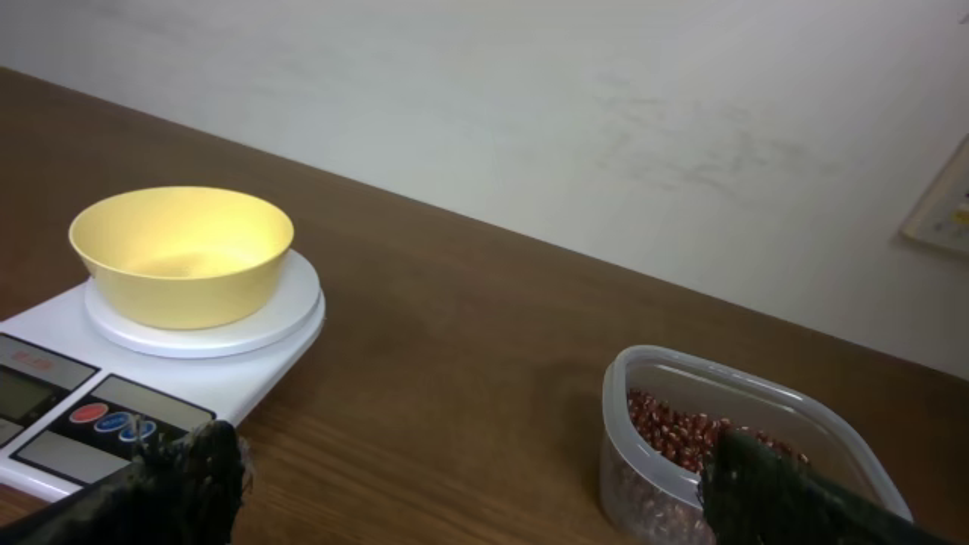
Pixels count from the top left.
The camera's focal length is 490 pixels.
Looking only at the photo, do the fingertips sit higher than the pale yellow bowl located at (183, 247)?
no
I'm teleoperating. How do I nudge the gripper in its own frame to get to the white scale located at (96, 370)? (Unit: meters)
0.215 metres to the left, 0.092 metres down and 0.151 metres forward
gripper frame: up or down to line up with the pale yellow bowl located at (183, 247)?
down
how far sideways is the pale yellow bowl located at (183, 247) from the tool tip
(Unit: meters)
0.214 metres to the left
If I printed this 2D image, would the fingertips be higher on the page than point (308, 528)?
yes
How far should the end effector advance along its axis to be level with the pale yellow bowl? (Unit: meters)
0.253 metres
